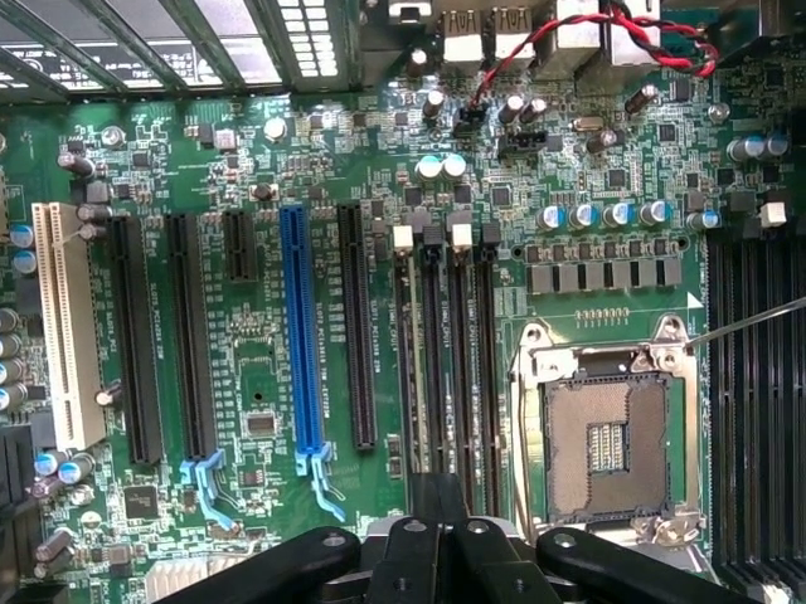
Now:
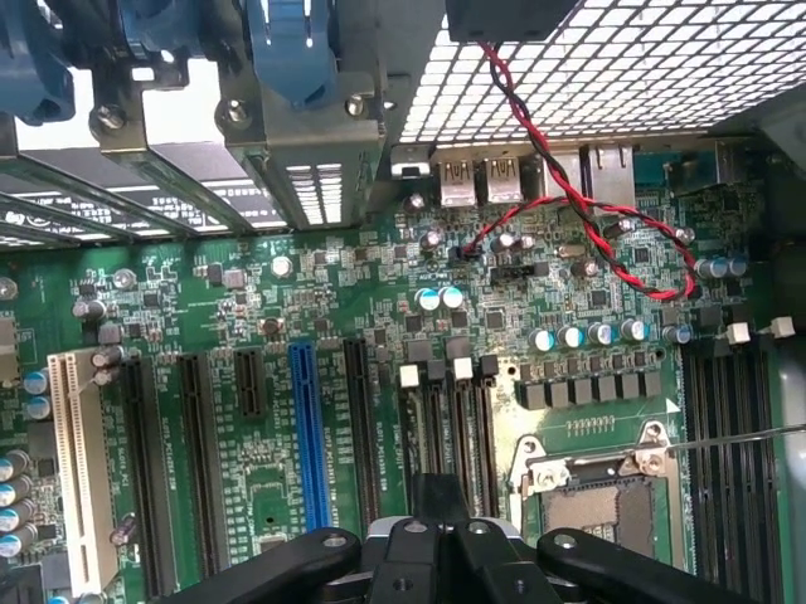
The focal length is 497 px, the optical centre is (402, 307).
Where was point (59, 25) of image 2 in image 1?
out of view
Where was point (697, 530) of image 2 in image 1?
[714, 436]
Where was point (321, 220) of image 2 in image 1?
[316, 73]
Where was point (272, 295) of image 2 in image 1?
[265, 159]
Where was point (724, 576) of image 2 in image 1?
[742, 486]
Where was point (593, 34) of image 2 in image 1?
out of view
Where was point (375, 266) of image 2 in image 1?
[374, 133]
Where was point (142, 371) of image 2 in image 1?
[129, 229]
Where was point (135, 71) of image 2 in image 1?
out of view
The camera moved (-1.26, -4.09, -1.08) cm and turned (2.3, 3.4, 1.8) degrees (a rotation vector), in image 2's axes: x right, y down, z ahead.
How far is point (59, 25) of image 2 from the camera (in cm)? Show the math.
Same point in image 1: out of view, so can't triangulate
Depth by eye ≈ 7.6 cm
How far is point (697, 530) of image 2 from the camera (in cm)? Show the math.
Same point in image 1: (714, 436)
Lens distortion: small
Without the rotation = (714, 436) rotated by (-2.3, -3.4, -1.8) degrees = (681, 443)
Parallax in y = 443 − 530 = -87 px
Pixels from centre = 443 − 307 = 136 px
Depth = (focal length × move down − pixels from centre × move ahead) ÷ parallax = (497 × (-4.09) − 136 × (-1.08)) ÷ (-87) = (-2032.73 − (-146.88)) ÷ (-87) = -1885.85 ÷ (-87) = 21.7 cm
